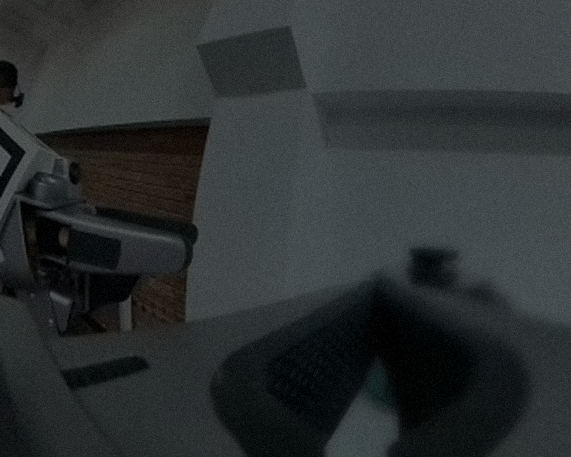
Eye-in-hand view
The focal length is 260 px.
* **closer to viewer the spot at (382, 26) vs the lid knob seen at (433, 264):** The lid knob seen at (433, 264).
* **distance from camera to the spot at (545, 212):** 0.541m.
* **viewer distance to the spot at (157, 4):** 1.433m.
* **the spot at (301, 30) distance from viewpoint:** 0.646m.
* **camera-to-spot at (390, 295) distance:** 0.104m.
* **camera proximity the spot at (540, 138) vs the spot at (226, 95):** The spot at (540, 138).
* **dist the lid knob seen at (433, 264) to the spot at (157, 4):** 2.214m.
